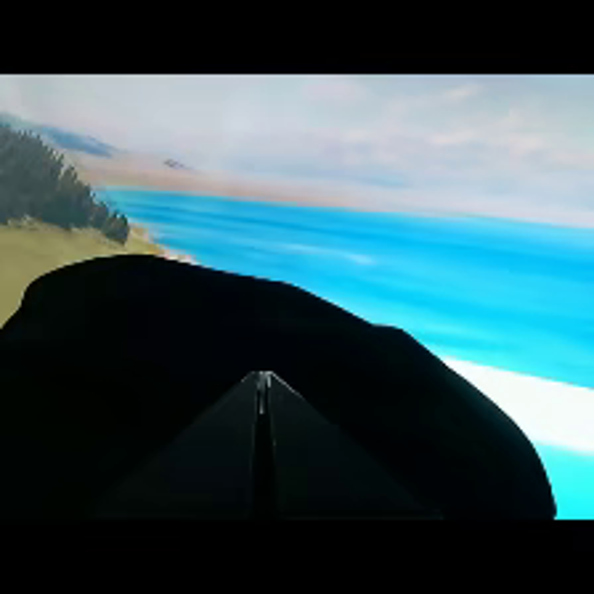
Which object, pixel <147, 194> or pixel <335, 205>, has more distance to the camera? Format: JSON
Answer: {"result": "pixel <147, 194>"}
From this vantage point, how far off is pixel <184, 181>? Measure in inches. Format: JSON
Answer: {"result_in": 26.5}
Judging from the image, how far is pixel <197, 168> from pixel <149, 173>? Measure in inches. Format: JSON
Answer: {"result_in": 2.6}
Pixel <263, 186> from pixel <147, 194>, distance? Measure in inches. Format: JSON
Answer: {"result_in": 6.0}
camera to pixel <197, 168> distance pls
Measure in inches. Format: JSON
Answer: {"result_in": 26.0}
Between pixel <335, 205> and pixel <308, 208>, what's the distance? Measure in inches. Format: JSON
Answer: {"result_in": 1.1}
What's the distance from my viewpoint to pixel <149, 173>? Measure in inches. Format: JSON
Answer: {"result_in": 27.2}
